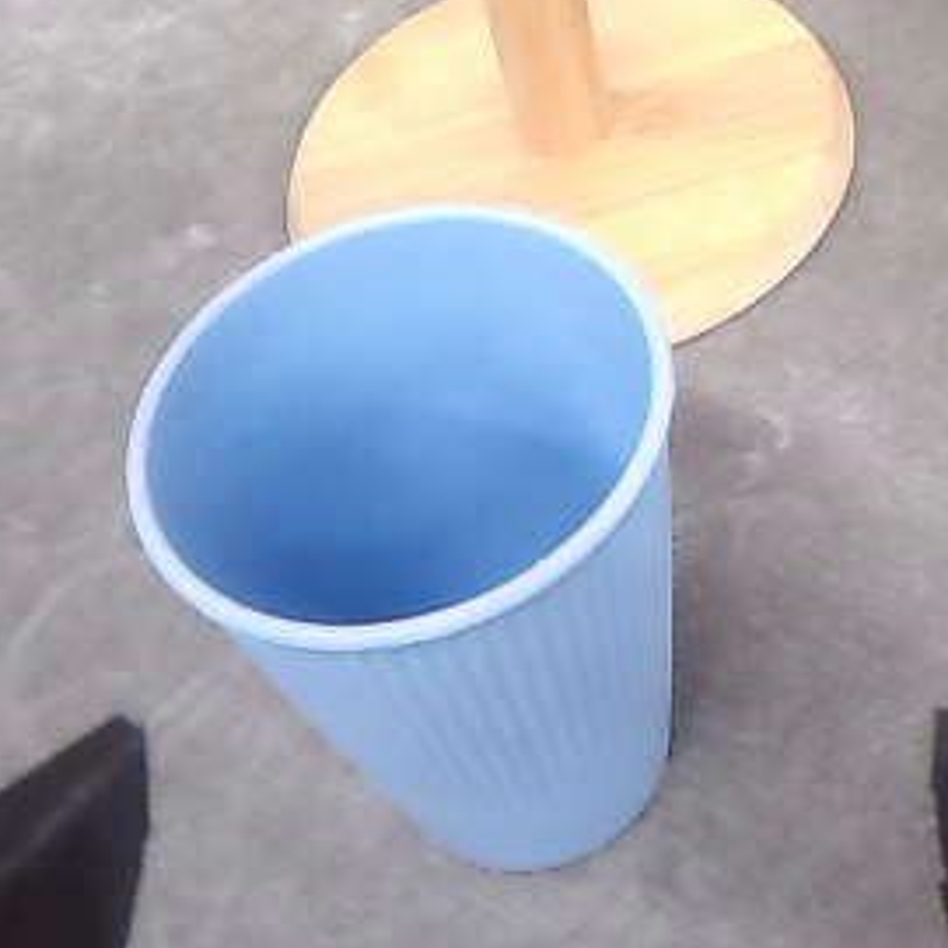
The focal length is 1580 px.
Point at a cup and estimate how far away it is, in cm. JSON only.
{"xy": [400, 463], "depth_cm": 29.3}
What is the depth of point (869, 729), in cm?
30.4
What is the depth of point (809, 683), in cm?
31.3
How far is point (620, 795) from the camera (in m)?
0.286
